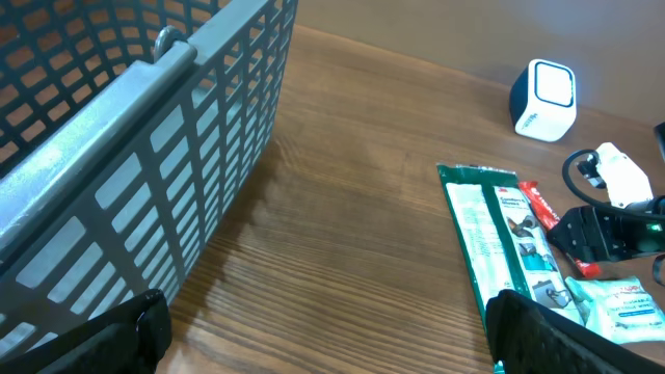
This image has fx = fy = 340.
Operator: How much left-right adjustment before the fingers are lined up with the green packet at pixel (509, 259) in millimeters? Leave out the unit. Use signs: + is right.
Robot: 225
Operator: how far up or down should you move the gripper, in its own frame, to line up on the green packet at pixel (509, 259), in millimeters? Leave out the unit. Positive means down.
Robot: 198
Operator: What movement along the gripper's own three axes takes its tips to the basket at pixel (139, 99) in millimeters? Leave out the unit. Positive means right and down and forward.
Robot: -75, -46, 62
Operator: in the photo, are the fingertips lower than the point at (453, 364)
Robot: no
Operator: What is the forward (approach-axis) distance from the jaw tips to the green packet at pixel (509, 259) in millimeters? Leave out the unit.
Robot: 275
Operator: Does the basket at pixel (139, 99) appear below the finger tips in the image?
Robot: no
